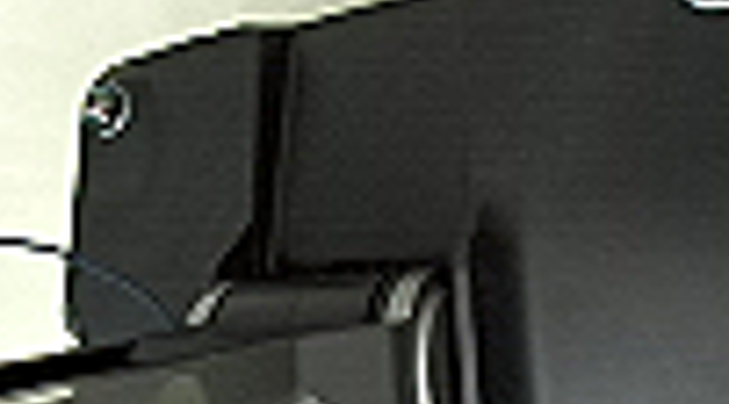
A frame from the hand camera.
Point (249, 357) and point (285, 263): how much farther off is the second one?
A. 26.3 cm
B. 8.7 cm
C. 5.0 cm
D. 15.1 cm
Answer: A. 26.3 cm
between point (595, 162) and point (249, 111) which is further from camera
A. point (249, 111)
B. point (595, 162)
Answer: A. point (249, 111)
So how far away from us is point (386, 393) in this picture?
A. 75.3 cm
B. 17.3 cm
C. 36.1 cm
D. 157.1 cm
Answer: C. 36.1 cm
I want to know how far point (104, 82) is from the camera.
A. 112.1 cm
B. 64.9 cm
C. 37.6 cm
D. 193.8 cm
Answer: B. 64.9 cm
20 cm — is point (400, 277) closer than that to the camera?
A. No
B. Yes
Answer: A. No
How far apart, point to point, are point (400, 277) and point (386, 393)?
A. 3.3 cm
B. 14.7 cm
C. 7.0 cm
D. 1.6 cm
Answer: C. 7.0 cm
